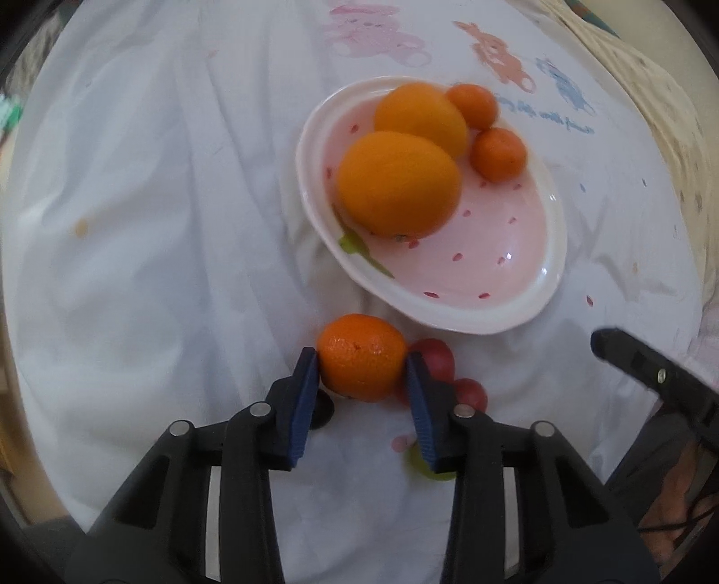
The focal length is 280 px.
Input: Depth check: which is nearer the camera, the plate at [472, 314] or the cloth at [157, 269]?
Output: Pretty sure it's the cloth.
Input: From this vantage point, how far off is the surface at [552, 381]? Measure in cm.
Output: Maybe 15.8 centimeters.
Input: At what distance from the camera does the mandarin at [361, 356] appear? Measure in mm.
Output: 110 millimeters from the camera.
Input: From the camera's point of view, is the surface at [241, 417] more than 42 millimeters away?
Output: yes
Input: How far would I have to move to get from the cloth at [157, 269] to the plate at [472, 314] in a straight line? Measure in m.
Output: That's roughly 0.165 meters.
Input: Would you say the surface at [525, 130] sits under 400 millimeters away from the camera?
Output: yes
